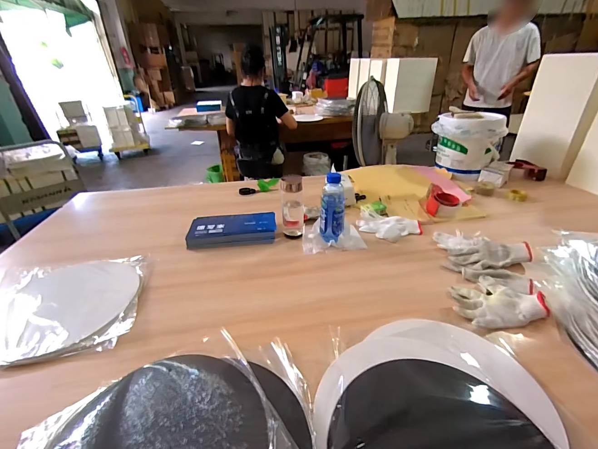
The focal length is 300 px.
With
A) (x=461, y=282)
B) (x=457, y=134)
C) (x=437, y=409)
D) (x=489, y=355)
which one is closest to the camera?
(x=437, y=409)

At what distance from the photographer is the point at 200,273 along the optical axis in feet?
2.393

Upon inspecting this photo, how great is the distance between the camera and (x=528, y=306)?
59.5 centimetres

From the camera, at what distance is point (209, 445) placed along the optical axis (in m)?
0.397

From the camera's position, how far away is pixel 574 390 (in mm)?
459

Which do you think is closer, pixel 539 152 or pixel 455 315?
pixel 455 315

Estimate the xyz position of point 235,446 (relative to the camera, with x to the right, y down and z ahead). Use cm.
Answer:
(-8.5, 29.7, 39.7)

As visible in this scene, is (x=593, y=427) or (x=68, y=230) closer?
(x=593, y=427)

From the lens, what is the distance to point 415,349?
21.25 inches

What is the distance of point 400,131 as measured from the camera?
1390mm

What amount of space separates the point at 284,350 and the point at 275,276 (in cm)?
22.3

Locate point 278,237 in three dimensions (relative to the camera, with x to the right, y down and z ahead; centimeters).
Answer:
(-6.2, 4.1, 90.1)

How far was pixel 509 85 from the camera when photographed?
2.277 m

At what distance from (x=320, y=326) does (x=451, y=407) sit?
250 mm

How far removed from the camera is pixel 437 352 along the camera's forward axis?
1.747ft

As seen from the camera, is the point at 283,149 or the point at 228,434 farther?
the point at 283,149

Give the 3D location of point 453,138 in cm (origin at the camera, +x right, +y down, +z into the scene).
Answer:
(63.0, -35.1, 120.5)

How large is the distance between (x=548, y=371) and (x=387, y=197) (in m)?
0.668

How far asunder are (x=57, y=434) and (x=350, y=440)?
0.413 m

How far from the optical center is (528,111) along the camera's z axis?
1.342 meters

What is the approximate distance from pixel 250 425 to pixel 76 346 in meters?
0.385

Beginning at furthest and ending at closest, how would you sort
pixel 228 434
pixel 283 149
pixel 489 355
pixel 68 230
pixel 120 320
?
pixel 283 149 → pixel 68 230 → pixel 120 320 → pixel 489 355 → pixel 228 434

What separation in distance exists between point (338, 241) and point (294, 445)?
52.8 centimetres
